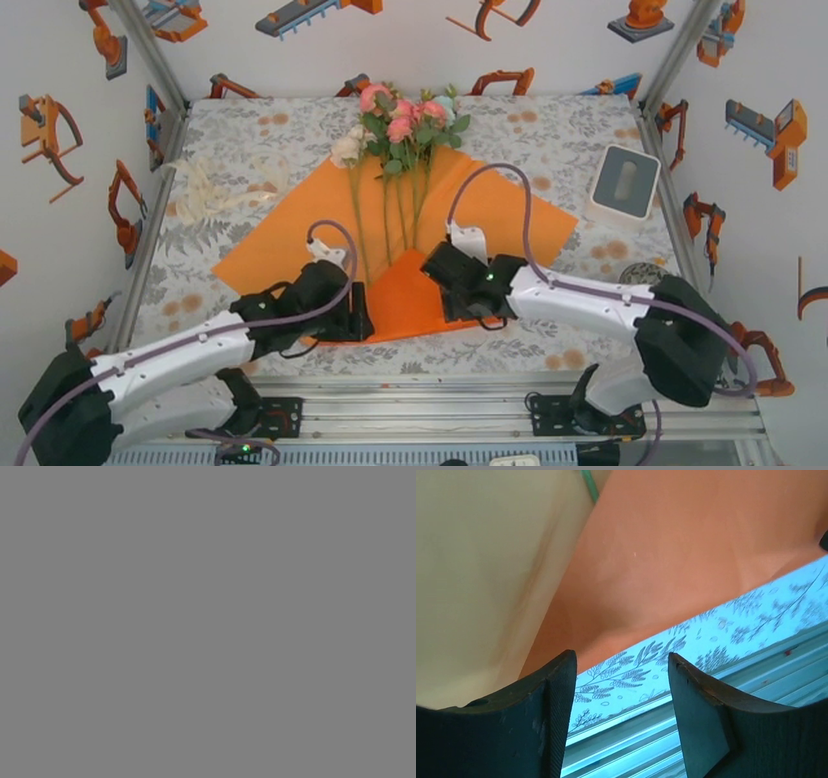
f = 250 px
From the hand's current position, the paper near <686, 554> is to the right.
